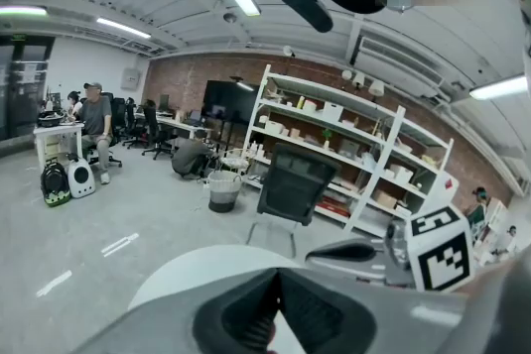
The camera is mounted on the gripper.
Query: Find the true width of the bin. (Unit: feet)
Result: 1.1 feet
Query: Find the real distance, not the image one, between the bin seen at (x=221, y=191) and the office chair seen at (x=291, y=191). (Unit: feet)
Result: 2.6 feet
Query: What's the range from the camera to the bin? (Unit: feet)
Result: 5.0 feet
